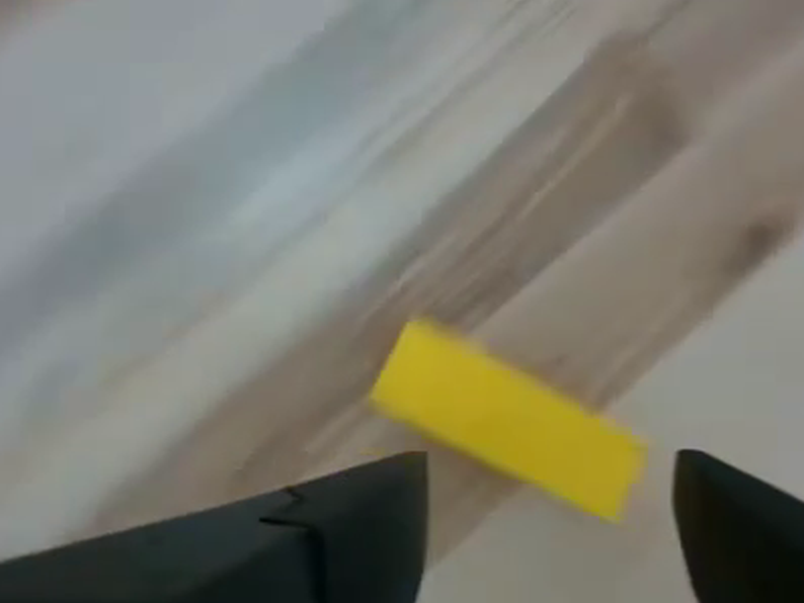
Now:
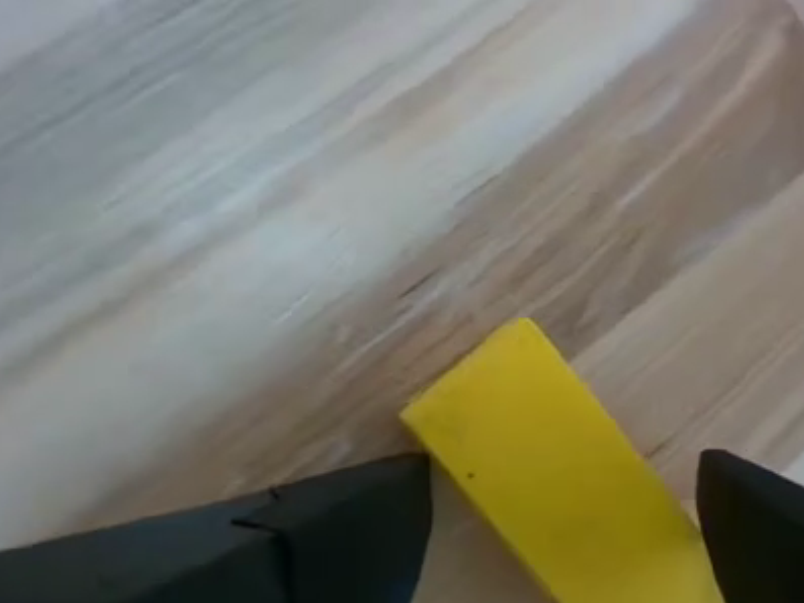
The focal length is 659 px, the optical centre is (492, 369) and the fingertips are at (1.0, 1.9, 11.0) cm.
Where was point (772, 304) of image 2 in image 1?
[632, 266]
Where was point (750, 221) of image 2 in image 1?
[613, 215]
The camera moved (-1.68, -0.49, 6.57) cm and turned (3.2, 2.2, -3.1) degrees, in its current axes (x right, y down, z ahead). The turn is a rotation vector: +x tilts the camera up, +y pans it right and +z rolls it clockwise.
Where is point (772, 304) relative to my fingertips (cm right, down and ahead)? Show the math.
Same point in image 1: (632, 266)
Lens distortion: small
With the camera's turn undone = (632, 266) rotated by (-3.2, -2.2, 3.1) degrees = (609, 311)
Disparity in x = 609 - 772 = -163 px
Pixels from centre = 609 - 492 = 117 px
Depth = (focal length × move right - pixels from centre × move ahead) / disparity = (659 × (-1.68) - 117 × 6.57) / (-163) = (-1107.12 - 768.69) / (-163) = -1875.81 / (-163) = 11.5 cm
Right of the camera = (x - centre x) × depth / focal length = (772 - 492) × 11.5 / 659 = 4.9 cm
Down from the camera = (y - centre y) × depth / focal length = (304 - 369) × 11.5 / 659 = -1.1 cm
Offset = (right, down, depth) - fingertips = (4.9, -1.1, 11.5) - (1.0, 1.9, 11.0) = (3.9, -3.0, 0.5) cm
Between the fingers? no
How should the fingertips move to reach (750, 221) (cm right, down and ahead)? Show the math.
Same point in image 1: (613, 215)
Lens distortion: small
With the camera's turn undone = (613, 215) rotated by (-3.2, -2.2, 3.1) degrees = (593, 260)
Disparity in x = 593 - 750 = -157 px
Pixels from centre = 593 - 492 = 101 px
Depth = (focal length × move right - pixels from centre × move ahead) / disparity = (659 × (-1.68) - 101 × 6.57) / (-157) = (-1107.12 - 663.57) / (-157) = -1770.69 / (-157) = 11.3 cm
Right of the camera = (x - centre x) × depth / focal length = (750 - 492) × 11.3 / 659 = 4.4 cm
Down from the camera = (y - centre y) × depth / focal length = (221 - 369) × 11.3 / 659 = -2.5 cm
Offset = (right, down, depth) - fingertips = (4.4, -2.5, 11.3) - (1.0, 1.9, 11.0) = (3.4, -4.4, 0.3) cm
Between the fingers? no
